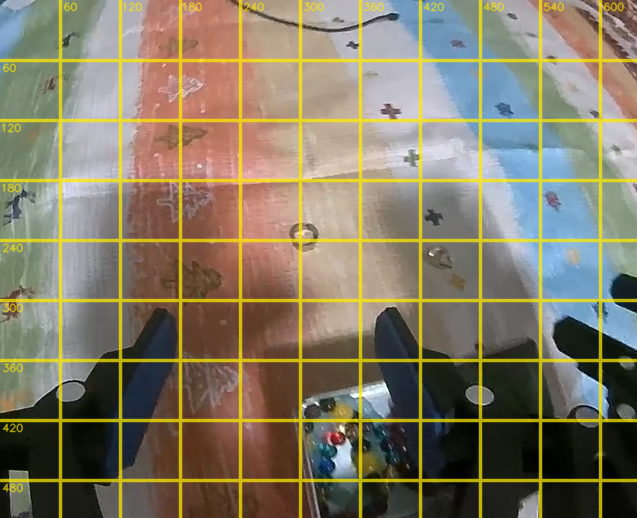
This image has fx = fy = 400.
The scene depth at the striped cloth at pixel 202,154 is 301 mm.
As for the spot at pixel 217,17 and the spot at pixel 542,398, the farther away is the spot at pixel 217,17.
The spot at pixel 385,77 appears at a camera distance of 373 mm.
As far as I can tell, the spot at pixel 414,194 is 316 mm from the camera.
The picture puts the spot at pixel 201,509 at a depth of 190 mm.
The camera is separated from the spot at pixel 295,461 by 216 mm.
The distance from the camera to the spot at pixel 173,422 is 210 mm.
